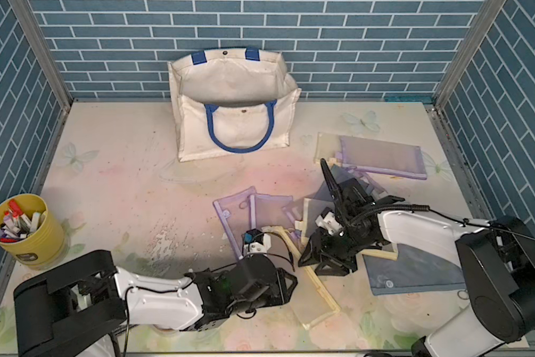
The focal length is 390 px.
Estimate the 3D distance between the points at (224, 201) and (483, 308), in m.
0.624
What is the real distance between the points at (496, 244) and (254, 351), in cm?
50.6
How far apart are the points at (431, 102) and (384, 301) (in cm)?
70.2
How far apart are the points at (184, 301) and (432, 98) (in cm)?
106.3
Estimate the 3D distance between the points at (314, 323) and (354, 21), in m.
0.752
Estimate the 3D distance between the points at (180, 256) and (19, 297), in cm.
46.9
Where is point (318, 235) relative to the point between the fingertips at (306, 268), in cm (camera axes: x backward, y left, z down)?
6.0, -1.4, -9.0
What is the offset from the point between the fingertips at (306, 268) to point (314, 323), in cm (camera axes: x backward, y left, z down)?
9.5, 0.1, 7.6
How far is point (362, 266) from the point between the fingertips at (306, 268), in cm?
13.4
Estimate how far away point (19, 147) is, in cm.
101.7
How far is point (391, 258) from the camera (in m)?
0.903
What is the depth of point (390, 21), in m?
1.058
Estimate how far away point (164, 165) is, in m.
1.079
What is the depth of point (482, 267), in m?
0.468
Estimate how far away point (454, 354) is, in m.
0.605
